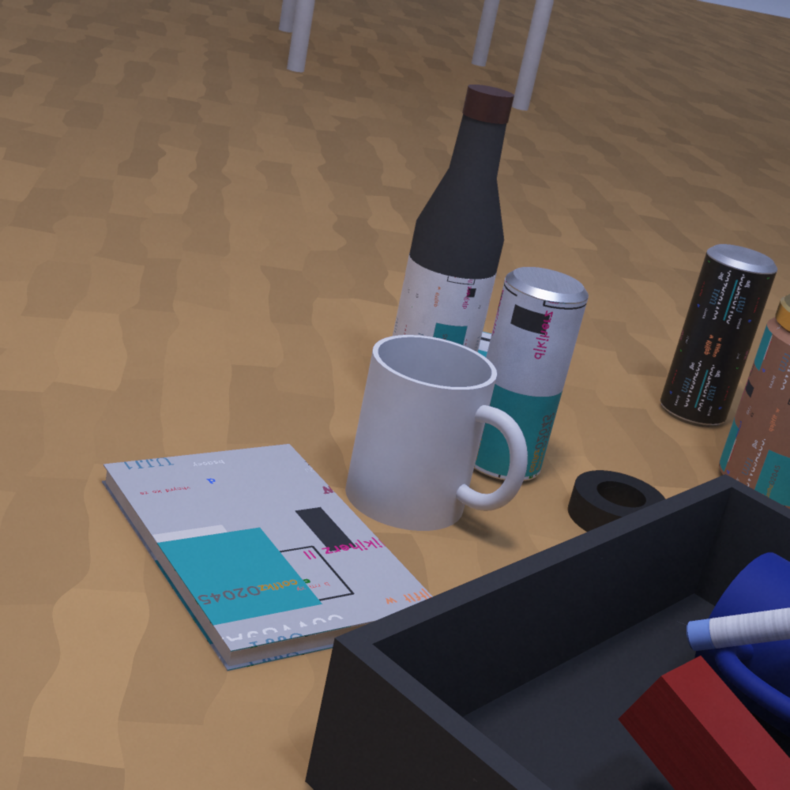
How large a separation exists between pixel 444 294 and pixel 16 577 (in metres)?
0.330

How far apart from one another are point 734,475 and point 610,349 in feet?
0.785

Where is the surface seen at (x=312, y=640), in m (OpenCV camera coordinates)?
(-0.040, 0.119, 0.582)

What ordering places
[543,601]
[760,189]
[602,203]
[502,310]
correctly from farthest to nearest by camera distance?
[760,189]
[602,203]
[502,310]
[543,601]

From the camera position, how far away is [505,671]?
1.862 ft

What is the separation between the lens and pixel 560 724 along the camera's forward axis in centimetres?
56.5

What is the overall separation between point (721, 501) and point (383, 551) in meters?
0.190

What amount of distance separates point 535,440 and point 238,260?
0.407 meters

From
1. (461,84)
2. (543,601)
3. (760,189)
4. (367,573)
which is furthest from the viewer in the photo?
(461,84)

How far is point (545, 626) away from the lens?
57.7cm

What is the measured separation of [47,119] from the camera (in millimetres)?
1374

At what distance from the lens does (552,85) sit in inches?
89.86

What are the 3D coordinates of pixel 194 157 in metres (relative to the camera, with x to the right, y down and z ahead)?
(-0.226, -0.267, 1.347)

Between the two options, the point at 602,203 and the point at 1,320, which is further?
the point at 602,203

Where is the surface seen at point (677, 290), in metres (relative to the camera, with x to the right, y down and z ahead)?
(0.293, -0.109, 1.239)

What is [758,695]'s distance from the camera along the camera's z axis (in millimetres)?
527

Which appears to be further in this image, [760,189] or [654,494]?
[760,189]

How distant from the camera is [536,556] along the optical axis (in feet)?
1.831

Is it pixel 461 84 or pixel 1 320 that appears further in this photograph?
pixel 461 84

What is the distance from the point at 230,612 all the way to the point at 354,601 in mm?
65

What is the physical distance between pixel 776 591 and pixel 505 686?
0.453ft

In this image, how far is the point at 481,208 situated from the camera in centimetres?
76.7

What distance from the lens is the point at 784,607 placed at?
568mm
